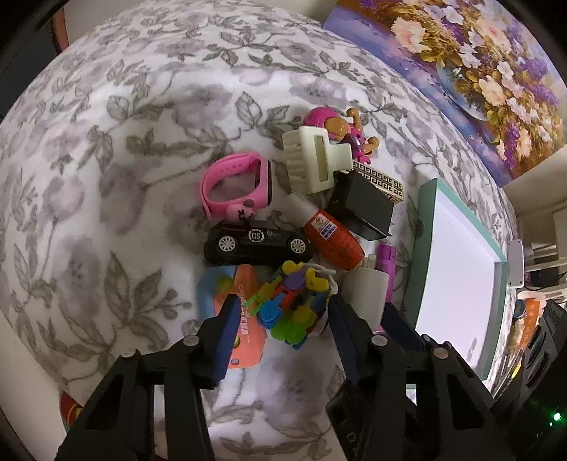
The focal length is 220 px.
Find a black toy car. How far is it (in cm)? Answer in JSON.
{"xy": [254, 242], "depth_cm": 13.2}
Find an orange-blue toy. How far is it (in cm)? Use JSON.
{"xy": [288, 304], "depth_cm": 11.6}
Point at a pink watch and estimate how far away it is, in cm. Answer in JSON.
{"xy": [237, 164], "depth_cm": 15.7}
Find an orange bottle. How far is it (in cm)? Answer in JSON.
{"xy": [333, 240], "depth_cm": 16.1}
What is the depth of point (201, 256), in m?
0.15
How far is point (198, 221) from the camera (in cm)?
15.4
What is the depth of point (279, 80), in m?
0.19
